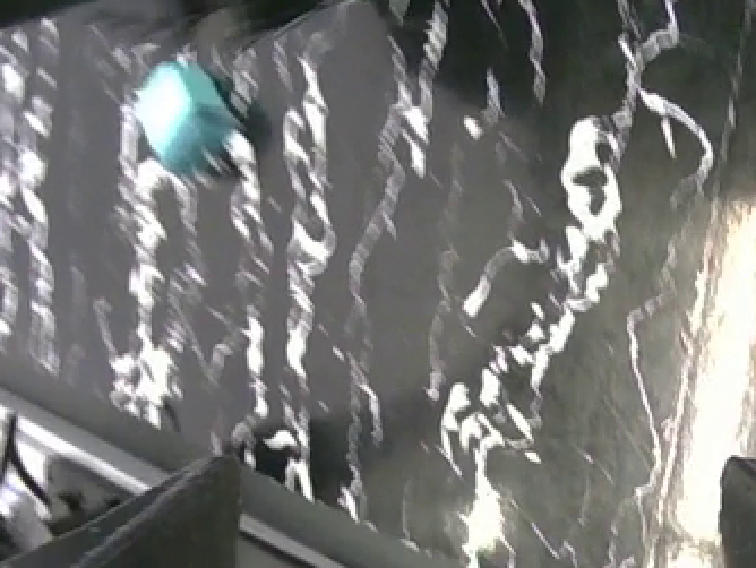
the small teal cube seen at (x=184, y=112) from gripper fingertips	0.366 m
